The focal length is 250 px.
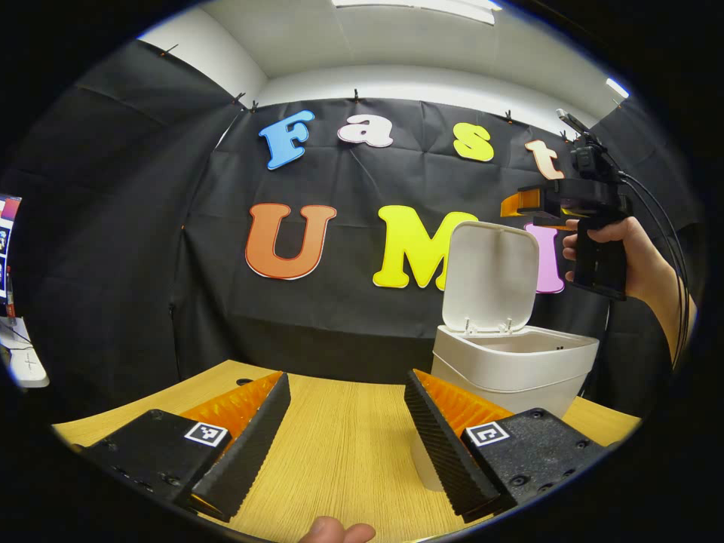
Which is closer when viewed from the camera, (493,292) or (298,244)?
(493,292)

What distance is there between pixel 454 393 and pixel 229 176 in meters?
1.008

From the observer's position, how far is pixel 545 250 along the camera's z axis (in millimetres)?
741

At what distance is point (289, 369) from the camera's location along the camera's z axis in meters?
0.676

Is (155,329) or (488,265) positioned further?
(155,329)

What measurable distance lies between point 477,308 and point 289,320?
0.548 m

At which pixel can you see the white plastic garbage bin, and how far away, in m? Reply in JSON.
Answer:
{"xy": [513, 366], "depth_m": 0.178}

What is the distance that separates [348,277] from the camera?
76.6 cm

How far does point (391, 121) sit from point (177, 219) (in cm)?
96.9

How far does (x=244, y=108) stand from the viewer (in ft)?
2.741

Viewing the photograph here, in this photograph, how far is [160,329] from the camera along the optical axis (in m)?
0.557

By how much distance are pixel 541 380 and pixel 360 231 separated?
2.336ft

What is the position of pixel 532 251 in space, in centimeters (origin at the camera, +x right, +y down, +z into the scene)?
(31.6, -4.4, 36.6)

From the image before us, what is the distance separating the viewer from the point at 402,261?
31.05 inches

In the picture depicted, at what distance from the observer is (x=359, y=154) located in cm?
83.6

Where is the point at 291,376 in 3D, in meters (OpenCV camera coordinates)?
(-0.205, 0.351, 0.625)

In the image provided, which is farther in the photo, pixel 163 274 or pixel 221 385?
pixel 163 274

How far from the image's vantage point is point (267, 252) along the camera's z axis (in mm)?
761
